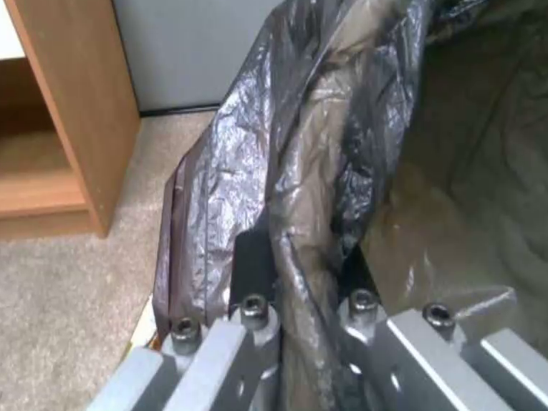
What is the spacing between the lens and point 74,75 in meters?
0.582

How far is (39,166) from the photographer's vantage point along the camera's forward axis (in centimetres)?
70.1

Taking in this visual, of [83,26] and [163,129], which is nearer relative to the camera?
[83,26]

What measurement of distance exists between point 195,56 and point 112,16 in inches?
7.61

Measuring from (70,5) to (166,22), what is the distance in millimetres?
244

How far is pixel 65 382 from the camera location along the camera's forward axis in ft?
1.701

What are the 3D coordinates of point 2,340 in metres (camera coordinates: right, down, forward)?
(-0.446, 0.166, 0.549)

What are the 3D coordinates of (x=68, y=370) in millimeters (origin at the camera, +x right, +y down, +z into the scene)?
(-322, 194, 529)

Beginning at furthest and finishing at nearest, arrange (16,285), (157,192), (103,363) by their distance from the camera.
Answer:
(157,192) → (16,285) → (103,363)

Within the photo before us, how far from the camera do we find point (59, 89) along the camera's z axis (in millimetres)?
537

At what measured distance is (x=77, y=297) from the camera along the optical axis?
1.984 feet

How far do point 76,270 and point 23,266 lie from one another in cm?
10.4

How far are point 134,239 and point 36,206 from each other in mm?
184

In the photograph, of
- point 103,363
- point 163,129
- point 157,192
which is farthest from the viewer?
point 163,129

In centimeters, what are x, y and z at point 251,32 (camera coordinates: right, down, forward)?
(-5.5, -30.2, 82.0)

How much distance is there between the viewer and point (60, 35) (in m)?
0.545

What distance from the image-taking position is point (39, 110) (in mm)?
823

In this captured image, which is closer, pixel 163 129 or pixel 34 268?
pixel 34 268

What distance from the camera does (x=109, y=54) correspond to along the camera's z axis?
2.359ft

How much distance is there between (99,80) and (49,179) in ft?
0.587

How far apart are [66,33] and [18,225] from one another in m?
0.310

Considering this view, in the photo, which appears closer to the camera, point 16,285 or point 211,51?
point 16,285

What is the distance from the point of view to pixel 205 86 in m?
0.888
